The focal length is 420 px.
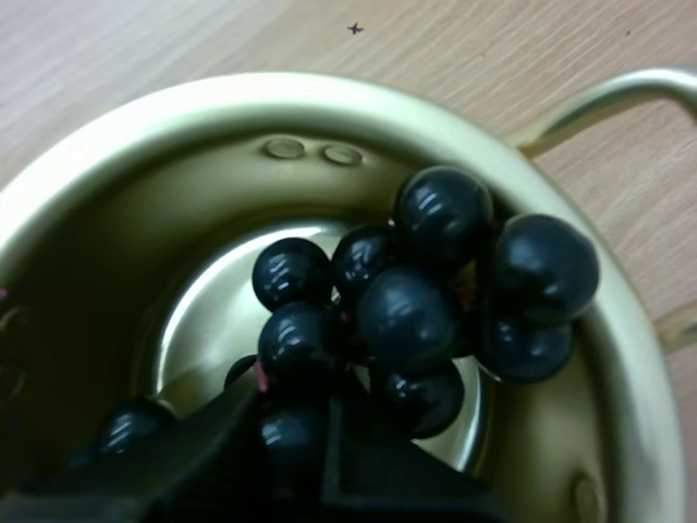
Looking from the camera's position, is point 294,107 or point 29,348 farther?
point 29,348

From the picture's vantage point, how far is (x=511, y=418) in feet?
0.417

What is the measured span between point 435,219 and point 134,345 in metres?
0.121

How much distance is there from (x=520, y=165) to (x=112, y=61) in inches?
6.57

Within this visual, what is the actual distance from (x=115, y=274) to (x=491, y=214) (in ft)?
0.350

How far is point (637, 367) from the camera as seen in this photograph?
8.0 centimetres

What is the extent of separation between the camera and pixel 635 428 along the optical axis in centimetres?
8.0

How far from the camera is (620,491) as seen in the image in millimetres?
82

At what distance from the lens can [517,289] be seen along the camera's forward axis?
7.4cm

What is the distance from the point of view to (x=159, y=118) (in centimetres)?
9.2

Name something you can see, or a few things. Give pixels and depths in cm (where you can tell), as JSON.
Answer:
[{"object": "looped handle", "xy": [610, 93]}, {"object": "brass pot", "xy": [131, 120], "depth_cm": 9.2}]

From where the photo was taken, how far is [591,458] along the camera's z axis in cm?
9.0

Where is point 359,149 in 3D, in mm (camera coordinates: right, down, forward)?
(2, -26, 96)

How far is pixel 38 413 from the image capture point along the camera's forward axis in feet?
0.378

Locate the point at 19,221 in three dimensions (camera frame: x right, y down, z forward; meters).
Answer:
(-0.074, -0.010, 0.093)

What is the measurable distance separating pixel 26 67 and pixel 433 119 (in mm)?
178

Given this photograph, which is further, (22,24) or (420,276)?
(22,24)

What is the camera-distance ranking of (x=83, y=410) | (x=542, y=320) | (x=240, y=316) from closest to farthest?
(x=542, y=320)
(x=83, y=410)
(x=240, y=316)
